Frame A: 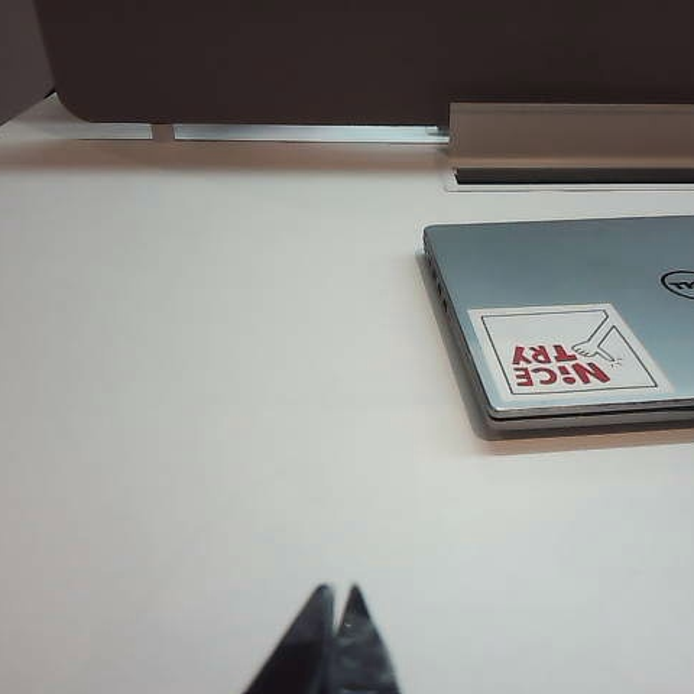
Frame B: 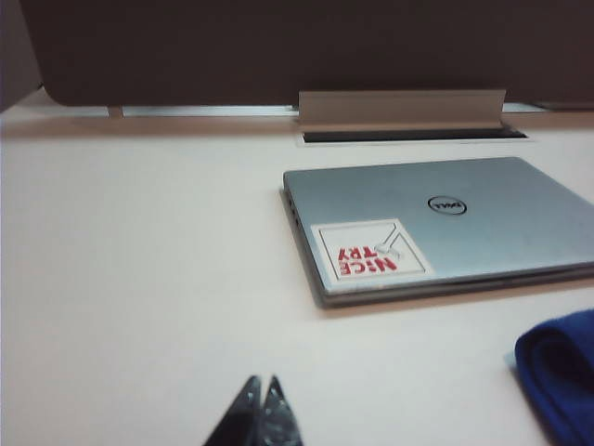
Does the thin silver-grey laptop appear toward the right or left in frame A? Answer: Right
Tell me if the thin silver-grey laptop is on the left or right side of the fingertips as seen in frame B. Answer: Right
